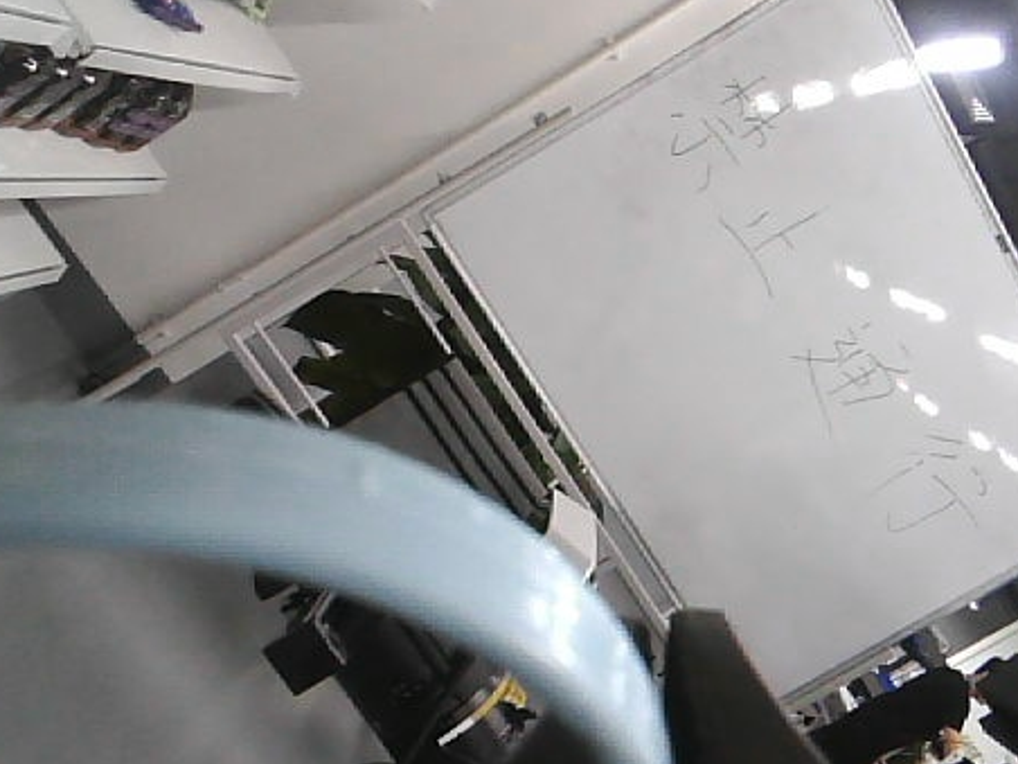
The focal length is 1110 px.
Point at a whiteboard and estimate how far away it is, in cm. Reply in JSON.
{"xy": [757, 323], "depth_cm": 205.2}
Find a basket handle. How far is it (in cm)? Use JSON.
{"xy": [309, 512], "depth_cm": 7.0}
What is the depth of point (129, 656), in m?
1.889
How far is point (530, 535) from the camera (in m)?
0.084
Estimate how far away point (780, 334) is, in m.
2.061
